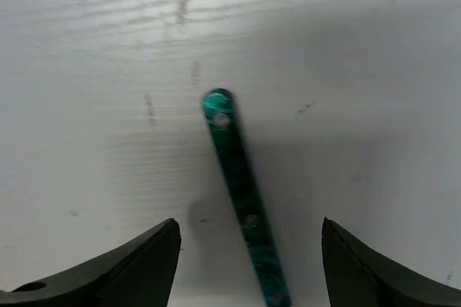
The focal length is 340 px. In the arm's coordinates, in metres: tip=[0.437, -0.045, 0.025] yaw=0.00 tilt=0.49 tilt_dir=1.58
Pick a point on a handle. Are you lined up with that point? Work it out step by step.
Handle: pixel (245, 204)
Where the gripper would land: (250, 218)
Offset right in the picture ≈ -0.002 m
Offset up in the picture ≈ 0.007 m
Picture right, in the arm's axes = (cos(yaw), sin(yaw)) = (cos(0.00), sin(0.00)) = (1.000, 0.000)
Picture up, in the arm's axes = (-sin(yaw), cos(yaw)) = (0.000, 1.000)
Move = offset right × picture right + offset up × picture up = -0.002 × (1.000, 0.000) + 0.007 × (0.000, 1.000) = (-0.002, 0.007) m
Target = tip + move = (0.437, -0.045) + (-0.002, 0.007) = (0.435, -0.038) m
Distance to move = √((-0.002)² + 0.007²) = 0.007 m
Lined up (within 0.02 m)? 0.007 < 0.02, so yes
